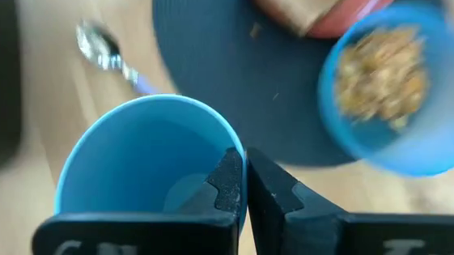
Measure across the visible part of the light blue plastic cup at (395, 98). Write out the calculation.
Real span ~ 16.2 cm
Opposite edges: (395, 5), (395, 172)
Span in the image = 172 - 5 = 167 px
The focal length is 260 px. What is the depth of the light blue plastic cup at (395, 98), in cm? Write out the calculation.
Depth = focal length * real span / span in the image = 260 * 16.2 / 167 = 25.2 cm
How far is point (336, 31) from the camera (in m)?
0.28
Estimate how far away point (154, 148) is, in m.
0.14
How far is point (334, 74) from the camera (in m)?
0.27
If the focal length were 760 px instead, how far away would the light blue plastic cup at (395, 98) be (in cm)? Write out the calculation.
Depth = focal length * real span / span in the image = 760 * 16.2 / 167 = 73.7 cm
